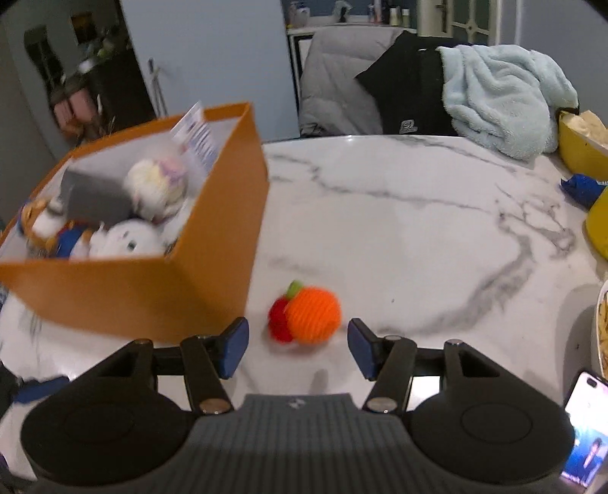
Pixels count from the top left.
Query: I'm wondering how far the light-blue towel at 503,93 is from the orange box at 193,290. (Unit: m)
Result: 0.533 m
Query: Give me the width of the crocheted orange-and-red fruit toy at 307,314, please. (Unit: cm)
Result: 5.1 cm
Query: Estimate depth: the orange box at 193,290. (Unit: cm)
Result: 15.0 cm
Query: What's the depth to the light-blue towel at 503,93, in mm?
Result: 331 mm
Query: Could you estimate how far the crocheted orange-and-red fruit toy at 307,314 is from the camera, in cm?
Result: 19.3 cm
